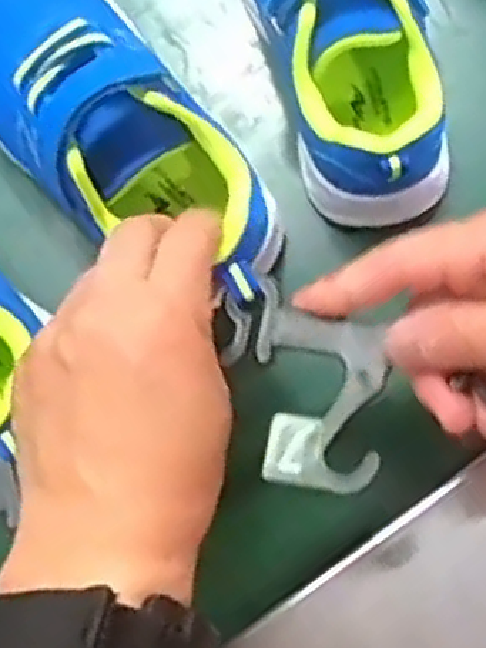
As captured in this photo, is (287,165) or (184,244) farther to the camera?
(287,165)

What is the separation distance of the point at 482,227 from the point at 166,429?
119mm

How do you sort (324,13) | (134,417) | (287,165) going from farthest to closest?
(287,165), (324,13), (134,417)

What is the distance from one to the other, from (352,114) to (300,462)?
15.9 cm

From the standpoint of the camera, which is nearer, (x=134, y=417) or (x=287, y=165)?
(x=134, y=417)

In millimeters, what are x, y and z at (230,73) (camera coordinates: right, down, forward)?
(-6, -112, 431)

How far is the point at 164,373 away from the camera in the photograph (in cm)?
29.4

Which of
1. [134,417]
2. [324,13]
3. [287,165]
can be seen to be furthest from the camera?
[287,165]

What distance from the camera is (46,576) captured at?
0.291 metres

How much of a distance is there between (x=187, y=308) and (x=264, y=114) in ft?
0.503

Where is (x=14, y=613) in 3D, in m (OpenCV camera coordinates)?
(-0.063, 0.081, 0.285)

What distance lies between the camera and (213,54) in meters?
0.435

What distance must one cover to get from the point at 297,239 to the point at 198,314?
128mm

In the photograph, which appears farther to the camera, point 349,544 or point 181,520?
point 349,544

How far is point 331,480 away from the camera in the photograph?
1.075ft

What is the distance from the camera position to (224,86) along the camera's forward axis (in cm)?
43.2

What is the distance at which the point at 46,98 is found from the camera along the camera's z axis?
36.8cm

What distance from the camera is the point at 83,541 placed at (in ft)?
0.957

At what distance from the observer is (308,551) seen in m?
0.369

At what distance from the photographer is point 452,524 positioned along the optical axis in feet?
1.329

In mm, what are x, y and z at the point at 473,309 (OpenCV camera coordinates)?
(74, -5, 310)

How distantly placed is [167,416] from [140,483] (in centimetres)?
2.1

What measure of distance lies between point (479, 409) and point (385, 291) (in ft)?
0.165
